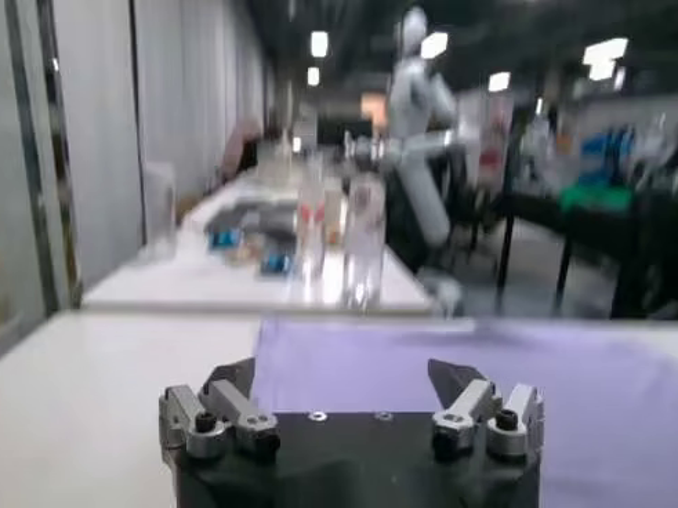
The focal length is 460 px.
Q1. Tell me the distance from the viewpoint to the surface at (361, 102). (in metres) Number only.
A1. 6.48

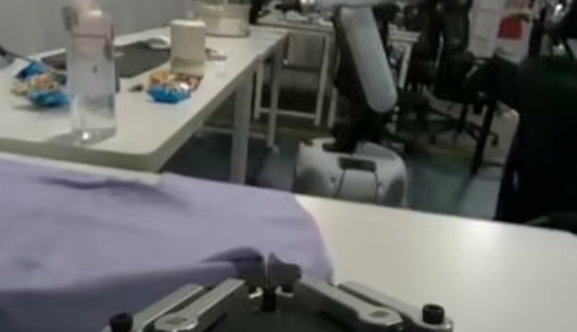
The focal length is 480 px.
Q2. Tell me the distance from the viewpoint to the surface at (96, 246). (in metres) Number only.
A2. 0.46

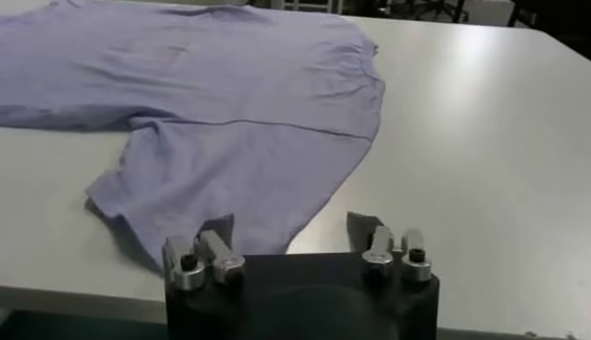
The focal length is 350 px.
Q3. Tell me the distance from the viewpoint to the surface at (536, 223). (in metres) Number only.
A3. 0.30

